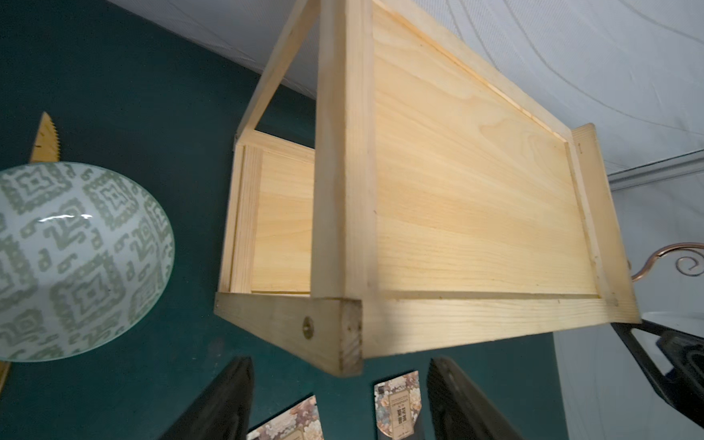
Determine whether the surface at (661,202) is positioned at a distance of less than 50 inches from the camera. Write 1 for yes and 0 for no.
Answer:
1
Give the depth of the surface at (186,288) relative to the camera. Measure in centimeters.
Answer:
24.6 centimeters.
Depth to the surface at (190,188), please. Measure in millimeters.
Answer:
265 millimeters.
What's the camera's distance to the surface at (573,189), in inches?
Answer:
10.6 inches.
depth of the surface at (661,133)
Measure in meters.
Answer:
0.467 meters.
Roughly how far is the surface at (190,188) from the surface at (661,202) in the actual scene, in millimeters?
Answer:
823 millimeters.
